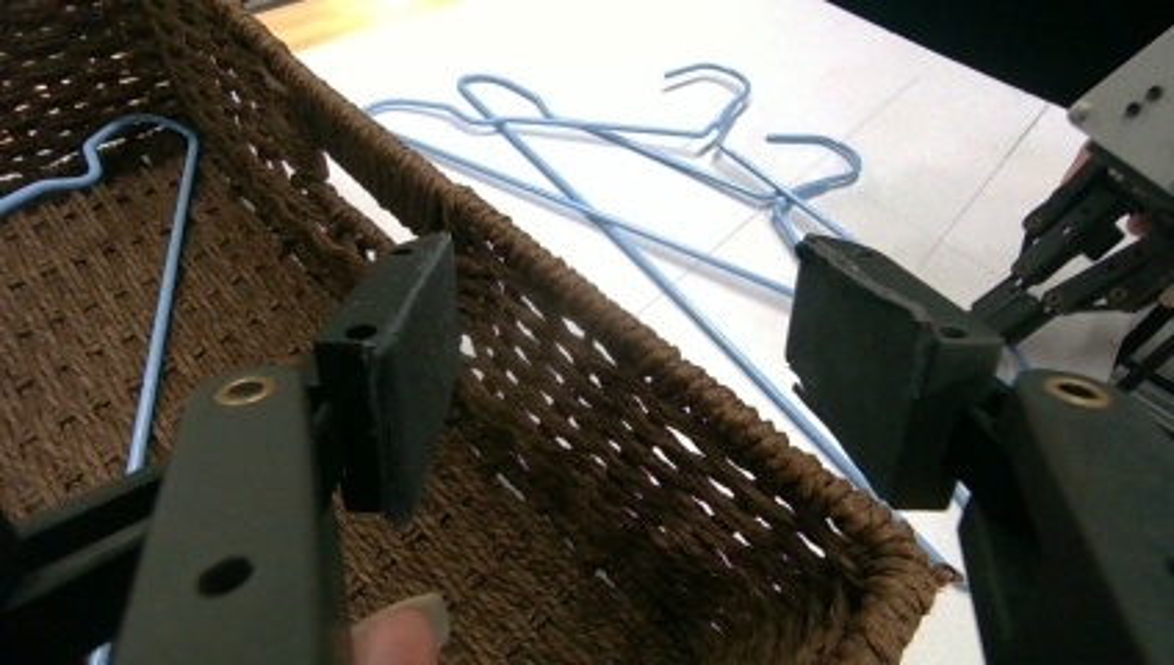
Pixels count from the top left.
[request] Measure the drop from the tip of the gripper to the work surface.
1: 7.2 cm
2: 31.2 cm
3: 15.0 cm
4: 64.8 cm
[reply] 3
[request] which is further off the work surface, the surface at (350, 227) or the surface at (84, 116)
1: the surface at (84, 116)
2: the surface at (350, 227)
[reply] 2
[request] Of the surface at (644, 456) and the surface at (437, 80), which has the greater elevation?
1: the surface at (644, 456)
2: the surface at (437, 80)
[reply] 1
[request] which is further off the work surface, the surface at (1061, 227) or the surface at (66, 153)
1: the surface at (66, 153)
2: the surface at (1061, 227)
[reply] 2
